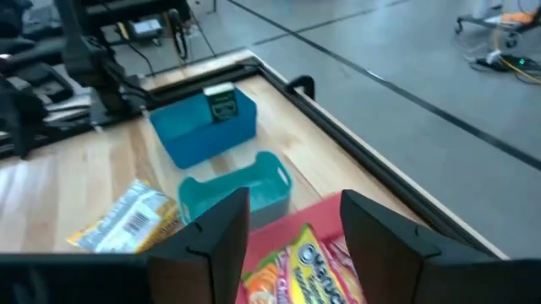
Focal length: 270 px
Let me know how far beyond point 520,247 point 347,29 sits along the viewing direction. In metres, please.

Approximately 2.07 m.

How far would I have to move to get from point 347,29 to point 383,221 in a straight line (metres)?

Roughly 3.68 m in a straight line.

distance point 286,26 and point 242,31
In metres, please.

Best guess: 0.59 m.

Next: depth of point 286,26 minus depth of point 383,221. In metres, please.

About 3.49 m further away.

